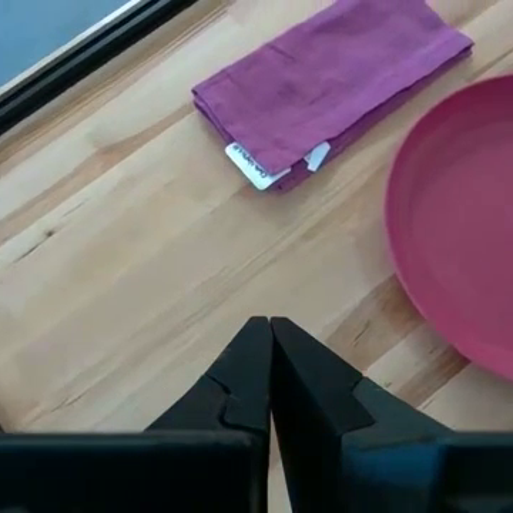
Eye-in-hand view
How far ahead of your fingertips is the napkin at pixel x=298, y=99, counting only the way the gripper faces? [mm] 336mm
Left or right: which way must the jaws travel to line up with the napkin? right
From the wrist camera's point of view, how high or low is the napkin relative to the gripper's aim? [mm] up by 50mm
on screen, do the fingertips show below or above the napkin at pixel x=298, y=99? below
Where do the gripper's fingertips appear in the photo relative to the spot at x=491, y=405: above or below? above
